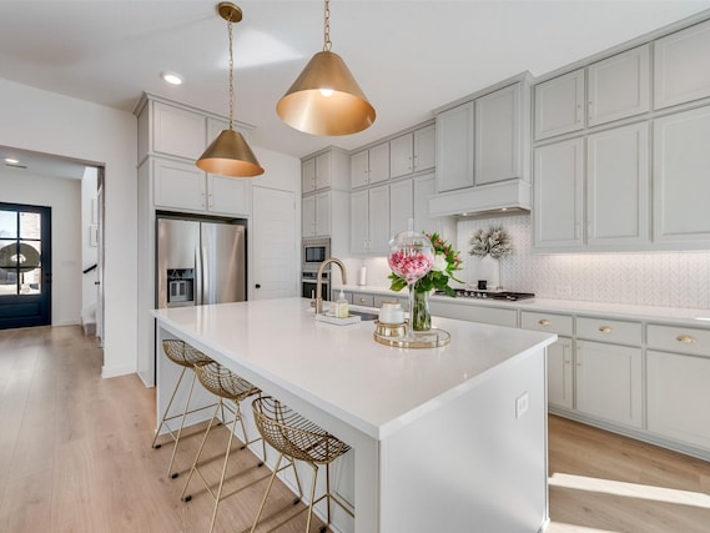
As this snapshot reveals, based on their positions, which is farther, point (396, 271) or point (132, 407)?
point (132, 407)

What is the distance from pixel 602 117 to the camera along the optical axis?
8.18 feet

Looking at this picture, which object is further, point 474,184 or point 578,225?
point 474,184

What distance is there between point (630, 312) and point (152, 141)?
13.8ft

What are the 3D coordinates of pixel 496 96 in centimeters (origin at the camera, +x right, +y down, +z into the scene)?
(125, -150, 293)

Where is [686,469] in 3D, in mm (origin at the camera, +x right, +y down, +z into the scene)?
(1950, 1193, 1912)

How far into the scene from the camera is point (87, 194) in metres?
6.23

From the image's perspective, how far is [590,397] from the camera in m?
2.37

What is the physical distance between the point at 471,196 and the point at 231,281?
2658mm

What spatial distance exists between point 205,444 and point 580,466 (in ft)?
7.79

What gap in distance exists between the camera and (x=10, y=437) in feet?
7.63

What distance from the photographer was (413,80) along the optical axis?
9.46ft

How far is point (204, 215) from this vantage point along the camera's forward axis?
3.78m

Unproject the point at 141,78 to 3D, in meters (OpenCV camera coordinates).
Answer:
(-1.84, -1.63, 2.92)

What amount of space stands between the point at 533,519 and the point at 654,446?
4.61 feet

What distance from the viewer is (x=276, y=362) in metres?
1.16

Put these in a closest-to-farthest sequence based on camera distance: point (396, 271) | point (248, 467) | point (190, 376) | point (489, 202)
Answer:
point (396, 271), point (248, 467), point (190, 376), point (489, 202)

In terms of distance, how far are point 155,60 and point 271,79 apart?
88 cm

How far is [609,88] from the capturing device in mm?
2460

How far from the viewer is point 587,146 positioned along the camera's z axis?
257 cm

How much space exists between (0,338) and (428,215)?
651 centimetres

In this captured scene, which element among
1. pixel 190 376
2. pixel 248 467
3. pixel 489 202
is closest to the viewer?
pixel 248 467

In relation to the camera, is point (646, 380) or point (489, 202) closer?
point (646, 380)
